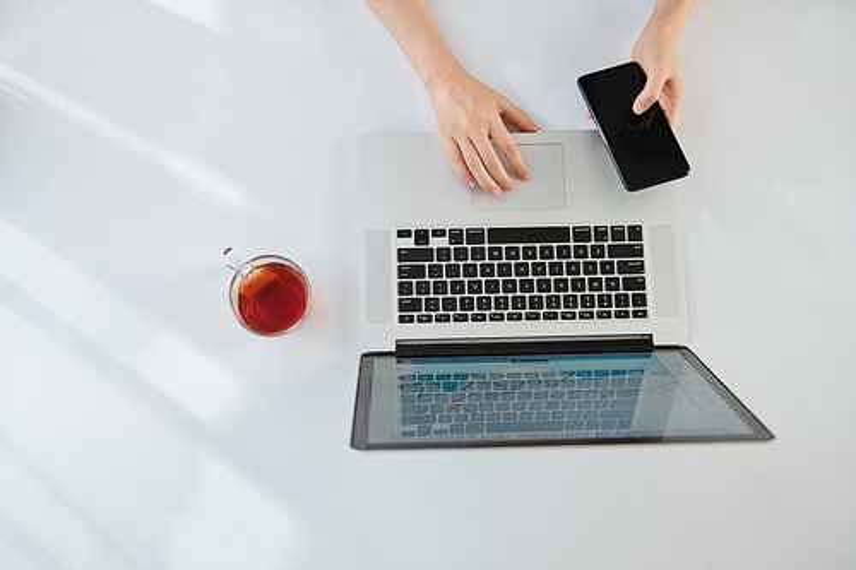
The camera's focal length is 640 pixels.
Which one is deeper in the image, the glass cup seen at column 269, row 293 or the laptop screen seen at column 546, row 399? It's the glass cup.
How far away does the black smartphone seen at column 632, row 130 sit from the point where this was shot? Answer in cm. It's roughly 67.0 centimeters from the lens.
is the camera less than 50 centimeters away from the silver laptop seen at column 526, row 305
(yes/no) No
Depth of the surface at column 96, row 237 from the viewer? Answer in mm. The camera is 708 millimeters from the surface at column 96, row 237.
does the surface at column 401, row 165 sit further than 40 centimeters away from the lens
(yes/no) Yes
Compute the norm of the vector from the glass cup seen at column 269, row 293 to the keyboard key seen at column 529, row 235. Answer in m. Straight line: 0.285 meters.
